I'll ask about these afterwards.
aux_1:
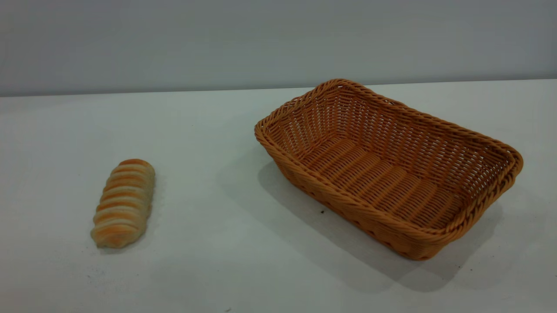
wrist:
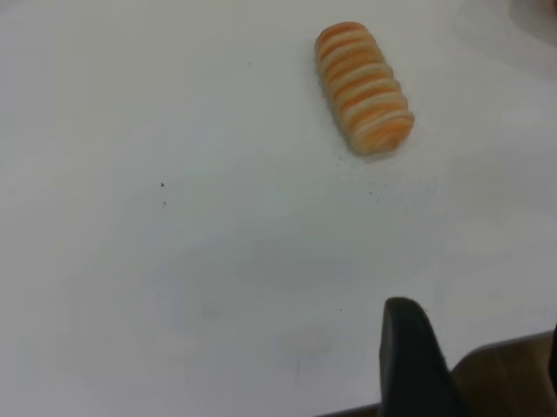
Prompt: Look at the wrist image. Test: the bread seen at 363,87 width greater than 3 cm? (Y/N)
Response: Y

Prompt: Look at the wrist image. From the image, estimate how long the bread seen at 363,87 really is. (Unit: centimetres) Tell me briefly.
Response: 13.3 cm.

